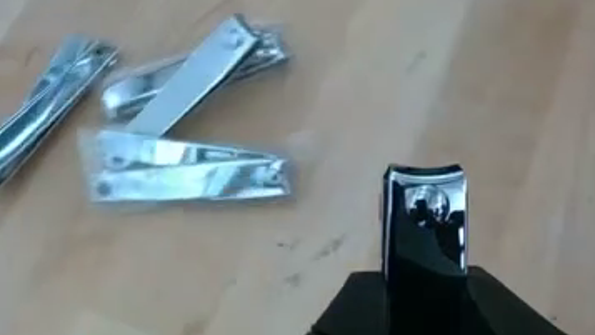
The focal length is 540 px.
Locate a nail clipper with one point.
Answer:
(424, 222)

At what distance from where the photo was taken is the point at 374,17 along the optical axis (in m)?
0.24

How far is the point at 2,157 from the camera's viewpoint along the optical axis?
0.732ft

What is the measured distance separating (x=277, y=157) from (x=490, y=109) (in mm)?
89

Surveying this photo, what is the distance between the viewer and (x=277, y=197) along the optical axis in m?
0.21

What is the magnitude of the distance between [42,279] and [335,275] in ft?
0.36

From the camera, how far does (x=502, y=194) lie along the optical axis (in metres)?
0.20

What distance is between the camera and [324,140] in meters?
0.22

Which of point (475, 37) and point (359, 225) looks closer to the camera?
point (359, 225)

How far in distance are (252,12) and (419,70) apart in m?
0.08

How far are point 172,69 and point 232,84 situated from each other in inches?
0.99

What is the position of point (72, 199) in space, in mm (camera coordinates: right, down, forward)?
(-87, 13, 224)

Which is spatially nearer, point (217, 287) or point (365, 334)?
point (365, 334)

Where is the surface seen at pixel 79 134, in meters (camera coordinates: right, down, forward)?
(-0.087, -0.013, 0.233)

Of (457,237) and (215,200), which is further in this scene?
(215,200)

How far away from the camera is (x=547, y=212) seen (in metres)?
0.20

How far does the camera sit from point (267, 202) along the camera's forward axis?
0.703 ft

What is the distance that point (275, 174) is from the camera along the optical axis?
0.21 metres
